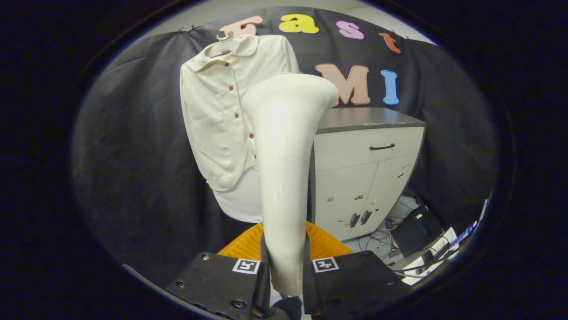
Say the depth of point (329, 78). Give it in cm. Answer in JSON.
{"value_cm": 62.3}
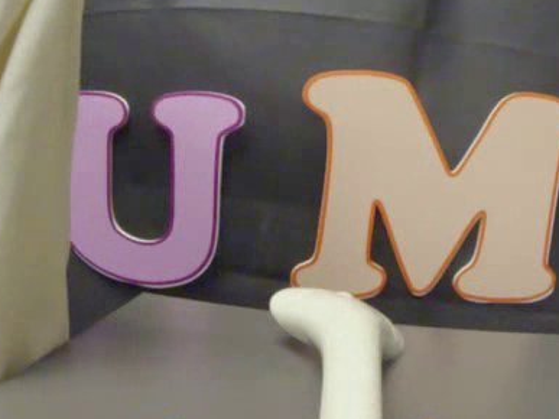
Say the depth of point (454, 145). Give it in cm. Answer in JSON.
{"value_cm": 55.0}
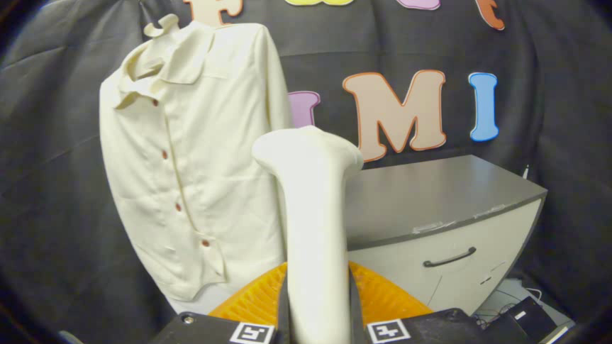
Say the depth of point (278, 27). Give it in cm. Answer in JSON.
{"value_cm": 59.9}
